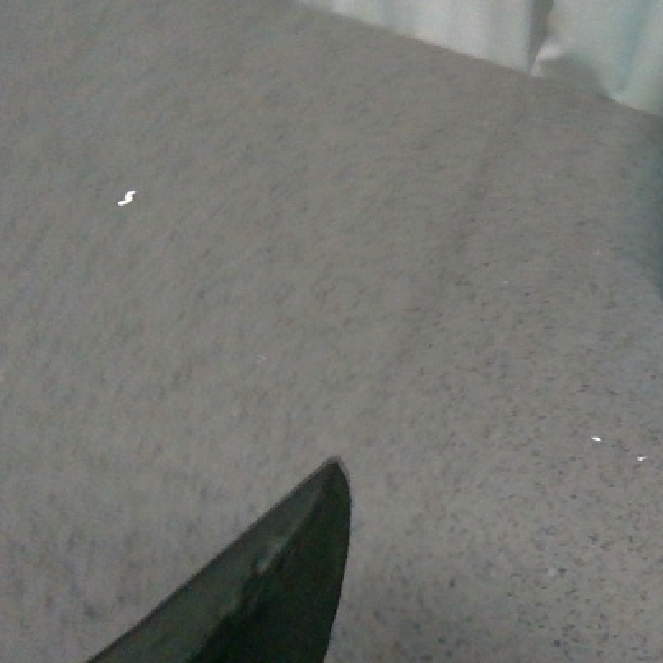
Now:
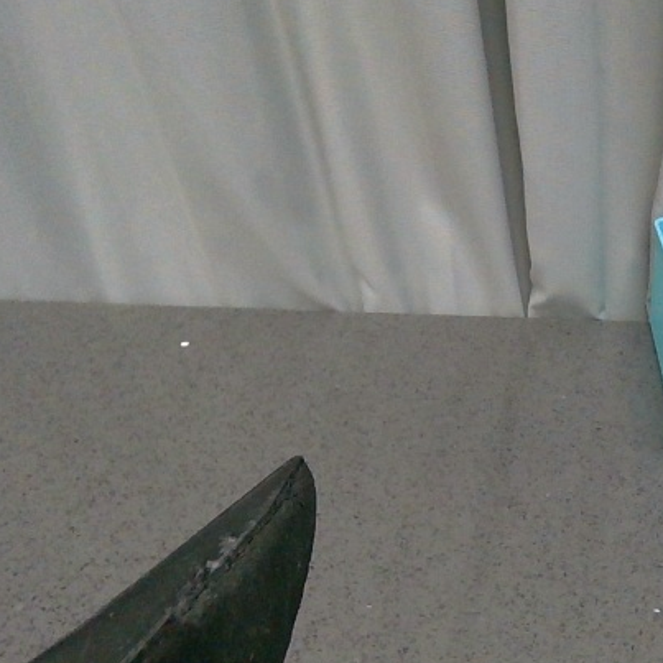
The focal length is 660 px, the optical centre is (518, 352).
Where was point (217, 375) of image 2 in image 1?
[126, 36]
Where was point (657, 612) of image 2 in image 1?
[596, 441]
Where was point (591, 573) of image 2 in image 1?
[533, 381]
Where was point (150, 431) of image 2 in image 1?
[20, 80]
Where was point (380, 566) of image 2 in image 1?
[287, 315]
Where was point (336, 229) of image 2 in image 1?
out of view
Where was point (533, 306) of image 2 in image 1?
[541, 62]
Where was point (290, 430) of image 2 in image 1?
[208, 127]
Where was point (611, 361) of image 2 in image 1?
[614, 151]
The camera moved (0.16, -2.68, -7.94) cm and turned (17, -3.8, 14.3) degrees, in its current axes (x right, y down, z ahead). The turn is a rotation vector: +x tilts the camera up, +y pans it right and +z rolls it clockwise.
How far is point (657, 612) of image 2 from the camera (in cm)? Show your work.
Match in image 1: (596, 441)
Lens distortion: small
With the camera's turn undone = (596, 441) rotated by (-17, 3.8, -14.3) degrees = (697, 624)
Shift in x = 697 - 657 = 40 px
Pixels from centre = 697 - 518 = 179 px
Depth = (focal length × move right - pixels from centre × move ahead) / shift = (660 × 0.16 - 179 × (-7.94)) / 40 = (105.6 - (-1421.26)) / 40 = 1526.86 / 40 = 38.2 cm
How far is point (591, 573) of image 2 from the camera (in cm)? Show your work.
Match in image 1: (533, 381)
Lens distortion: small
With the camera's turn undone = (533, 381) rotated by (-17, 3.8, -14.3) degrees = (612, 574)
Shift in x = 612 - 591 = 21 px
Pixels from centre = 612 - 518 = 94 px
Depth = (focal length × move right - pixels from centre × move ahead) / shift = (660 × 0.16 - 94 × (-7.94)) / 21 = (105.6 - (-746.36)) / 21 = 851.96 / 21 = 40.6 cm
